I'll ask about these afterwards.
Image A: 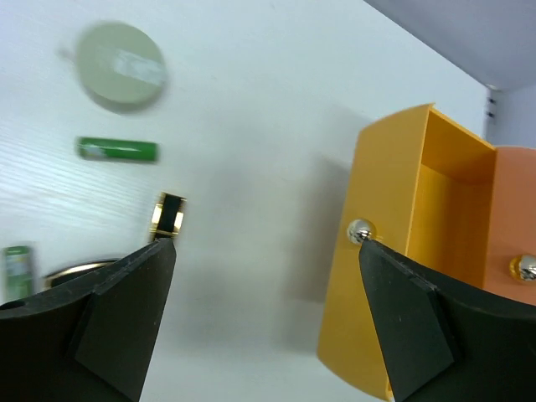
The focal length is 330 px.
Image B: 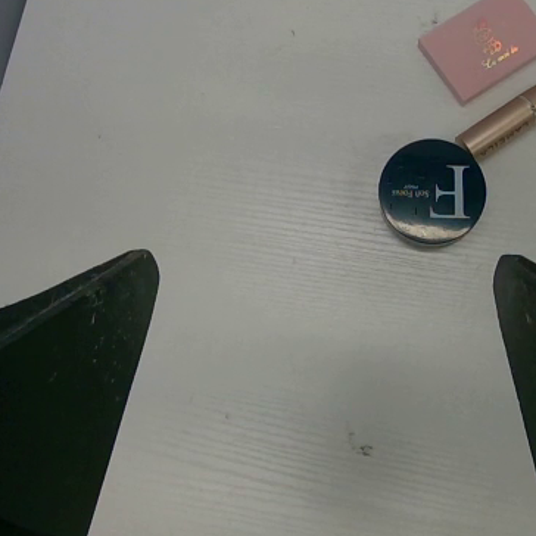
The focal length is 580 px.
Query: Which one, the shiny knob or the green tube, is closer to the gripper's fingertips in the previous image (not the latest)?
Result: The shiny knob
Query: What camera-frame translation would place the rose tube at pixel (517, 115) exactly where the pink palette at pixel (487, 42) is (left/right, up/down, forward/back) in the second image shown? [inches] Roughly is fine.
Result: Left: 1 in, up: 2 in, forward: 1 in
